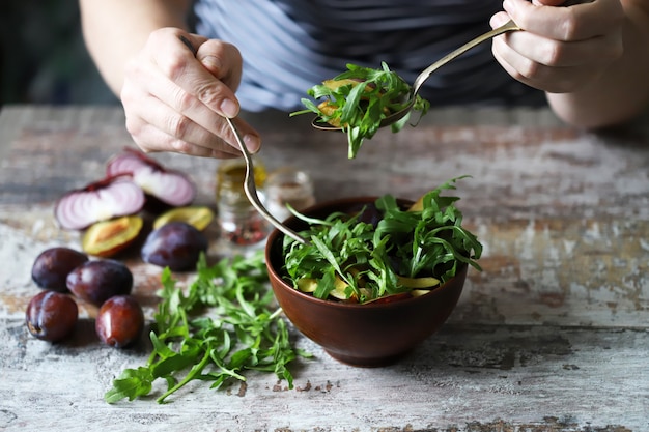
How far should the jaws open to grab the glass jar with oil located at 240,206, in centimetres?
4.0
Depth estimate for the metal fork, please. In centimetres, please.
87.4
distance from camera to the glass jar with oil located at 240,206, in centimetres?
103.3
